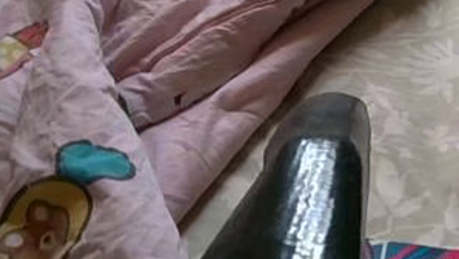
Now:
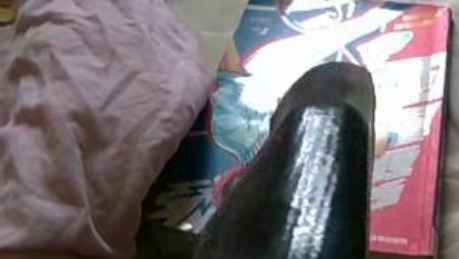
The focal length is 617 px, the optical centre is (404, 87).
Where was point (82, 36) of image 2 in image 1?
out of view
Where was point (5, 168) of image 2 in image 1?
out of view
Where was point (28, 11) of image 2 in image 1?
out of view
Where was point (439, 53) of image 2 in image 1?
out of view
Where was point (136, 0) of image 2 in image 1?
out of view
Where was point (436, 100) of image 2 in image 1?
out of view
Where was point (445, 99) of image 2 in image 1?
out of view
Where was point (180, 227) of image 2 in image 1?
out of view
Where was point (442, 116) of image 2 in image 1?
out of view
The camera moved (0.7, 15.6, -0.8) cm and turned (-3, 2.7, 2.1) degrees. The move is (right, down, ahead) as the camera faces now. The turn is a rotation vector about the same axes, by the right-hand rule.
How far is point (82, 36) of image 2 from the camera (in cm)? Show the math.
In image 1: out of view, so can't triangulate
Depth by eye: about 32.2 cm
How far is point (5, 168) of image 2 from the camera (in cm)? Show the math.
In image 1: out of view, so can't triangulate
Depth by eye: about 28.2 cm
